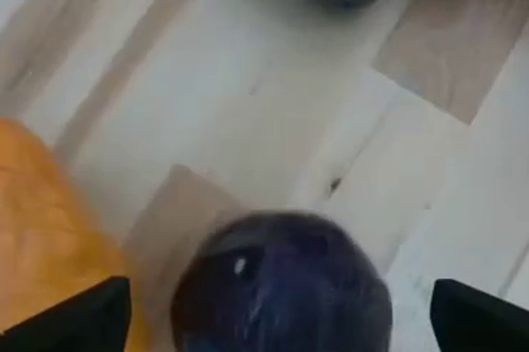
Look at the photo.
Prompt: Estimate how much forward motion is left before the fingertips draw even with the orange oblong fruit seen at [10, 250]. In cm, please. Use a full sentence.
Response: Only counting the approach direction, the orange oblong fruit seen at [10, 250] is forward of the fingertip plane by 1.4cm.

Prompt: How far from the tips of my gripper is the dark purple rounded fruit seen at [281, 318]? In cm, please. Use a full sentence.
Response: Measured at the fingertips, my distance to the dark purple rounded fruit seen at [281, 318] is 1.0cm.

Prompt: Robot, how far up or down in your own frame do you need to shift to line up with the orange oblong fruit seen at [10, 250]? In cm, please. Use a full sentence.
Response: According to the wrist camera, the orange oblong fruit seen at [10, 250] sits relative to the claw's center line at 0.6cm up.

Prompt: Do we move right or left to line up with the orange oblong fruit seen at [10, 250]? Use a full sentence.
Response: With respect to the fingers, the orange oblong fruit seen at [10, 250] is located on the left.

